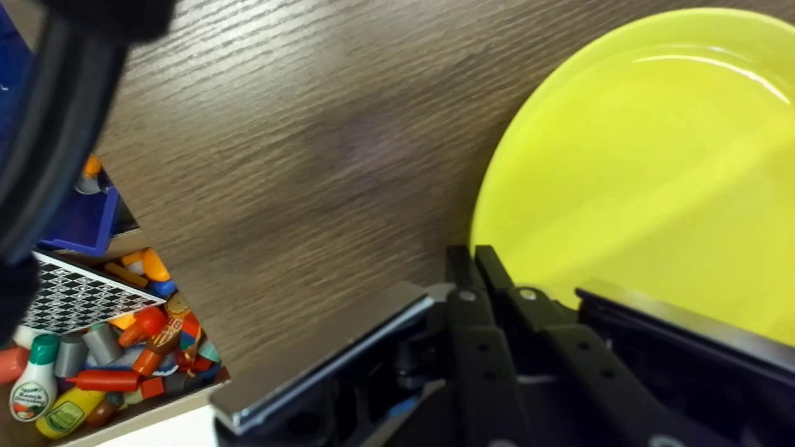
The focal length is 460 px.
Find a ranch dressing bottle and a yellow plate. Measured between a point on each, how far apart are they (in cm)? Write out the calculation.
Ranch dressing bottle: pixel (34, 390), depth ≈ 72.7 cm
Yellow plate: pixel (636, 197), depth ≈ 19.4 cm
Offset across the image ≈ 73.4 cm
Depth offset = 72.7 - 19.4 = 53.3 cm
Straight-line distance = √(offset across the image² + depth offset²) = √(73.4² + 53.3²) = 90.7 cm
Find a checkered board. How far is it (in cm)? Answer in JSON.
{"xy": [81, 298], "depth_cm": 66.3}
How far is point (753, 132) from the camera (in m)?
0.192
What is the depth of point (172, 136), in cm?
17.0
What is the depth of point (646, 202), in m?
0.195
